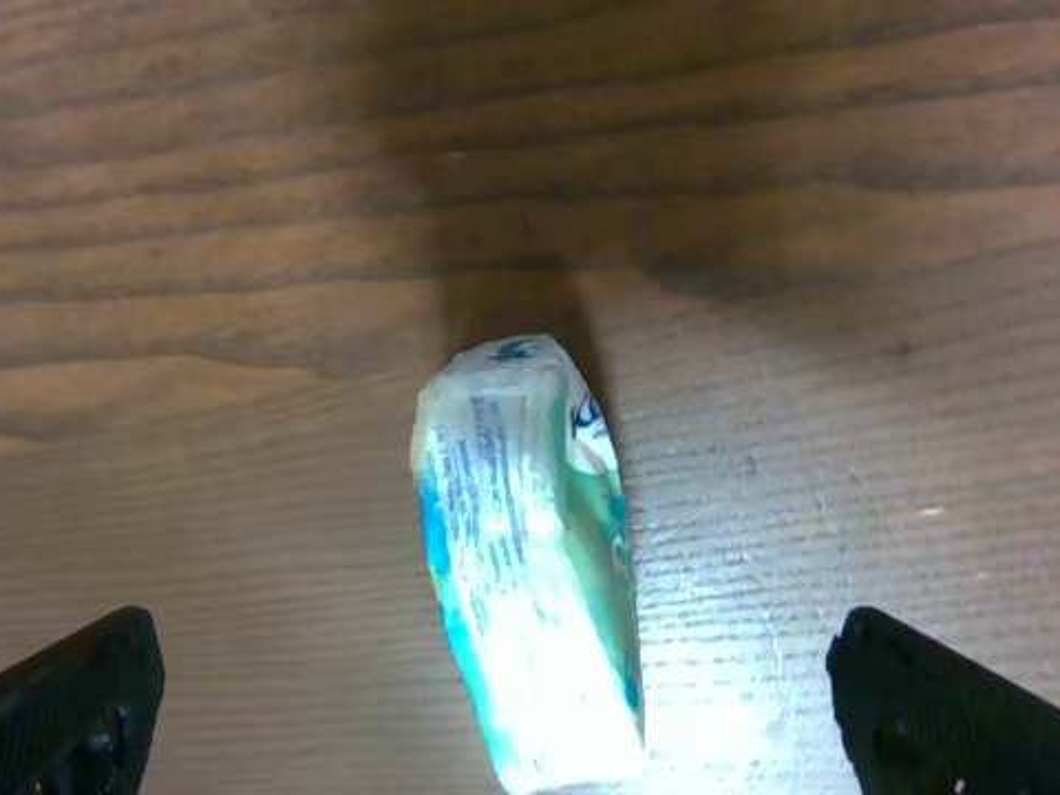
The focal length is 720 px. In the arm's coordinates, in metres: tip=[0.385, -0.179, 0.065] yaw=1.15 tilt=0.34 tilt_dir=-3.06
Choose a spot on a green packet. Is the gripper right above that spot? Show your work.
Green packet: pixel (511, 449)
Going straight down, the gripper lands at: (507, 579)
Gap right in the picture ≈ 0.000 m
Gap up in the picture ≈ 0.022 m
Picture right, in the arm's axes = (cos(yaw), sin(yaw)) = (cos(1.15), sin(1.15)) = (0.408, 0.913)
Picture up, in the arm's axes = (-sin(yaw), cos(yaw)) = (-0.913, 0.408)
Move = gap right × picture right + gap up × picture up = 0.000 × (0.408, 0.913) + 0.022 × (-0.913, 0.408) = (-0.020, 0.009) m
Goal = tip + move = (0.385, -0.179) + (-0.020, 0.009) = (0.365, -0.170) m
Length of the move = √((-0.020)² + 0.009²) = 0.022 m
Lined up (within 0.02 m)? 0.022 ≥ 0.02, so no
